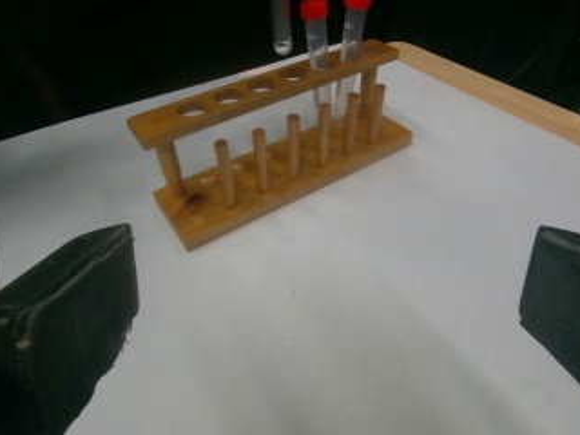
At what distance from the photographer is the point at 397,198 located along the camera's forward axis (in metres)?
0.336

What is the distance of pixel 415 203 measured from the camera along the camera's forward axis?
0.330 metres

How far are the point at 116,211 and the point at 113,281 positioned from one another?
283 mm

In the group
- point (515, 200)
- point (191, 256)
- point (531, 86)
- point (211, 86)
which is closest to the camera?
point (191, 256)

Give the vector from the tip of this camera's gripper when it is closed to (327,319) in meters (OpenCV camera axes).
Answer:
(0.016, 0.059, 0.141)

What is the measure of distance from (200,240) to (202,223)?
0.013 meters

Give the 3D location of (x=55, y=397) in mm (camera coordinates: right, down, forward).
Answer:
(-37, 29, 62)

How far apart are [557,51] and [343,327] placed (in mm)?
1523

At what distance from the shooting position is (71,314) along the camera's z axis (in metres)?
0.065

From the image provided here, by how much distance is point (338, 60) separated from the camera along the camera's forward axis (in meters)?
0.341

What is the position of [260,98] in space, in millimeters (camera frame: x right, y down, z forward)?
(-23, -89, 296)

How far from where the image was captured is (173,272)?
0.286m

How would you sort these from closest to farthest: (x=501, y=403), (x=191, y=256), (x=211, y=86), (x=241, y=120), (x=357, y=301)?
(x=501, y=403) → (x=357, y=301) → (x=191, y=256) → (x=241, y=120) → (x=211, y=86)

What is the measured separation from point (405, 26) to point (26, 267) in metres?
1.574

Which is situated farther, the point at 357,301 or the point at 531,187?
the point at 531,187

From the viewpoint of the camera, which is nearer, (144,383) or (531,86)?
(144,383)

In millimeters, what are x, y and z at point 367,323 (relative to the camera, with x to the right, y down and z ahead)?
(49, 67, 251)

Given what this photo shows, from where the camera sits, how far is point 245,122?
0.430 m

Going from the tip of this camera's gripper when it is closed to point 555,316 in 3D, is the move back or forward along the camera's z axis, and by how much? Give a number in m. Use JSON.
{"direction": "back", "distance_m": 0.034}

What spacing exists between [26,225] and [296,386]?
0.865 feet

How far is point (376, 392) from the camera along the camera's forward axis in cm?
22.0

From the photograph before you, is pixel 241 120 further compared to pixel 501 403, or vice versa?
pixel 241 120

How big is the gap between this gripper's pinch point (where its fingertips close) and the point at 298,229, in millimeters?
201

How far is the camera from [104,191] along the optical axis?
0.356 metres

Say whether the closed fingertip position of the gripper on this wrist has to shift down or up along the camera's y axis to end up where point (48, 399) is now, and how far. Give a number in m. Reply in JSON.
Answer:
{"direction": "down", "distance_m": 0.022}

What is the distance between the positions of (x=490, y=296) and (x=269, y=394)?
0.158 metres

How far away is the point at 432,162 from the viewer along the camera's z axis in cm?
37.0
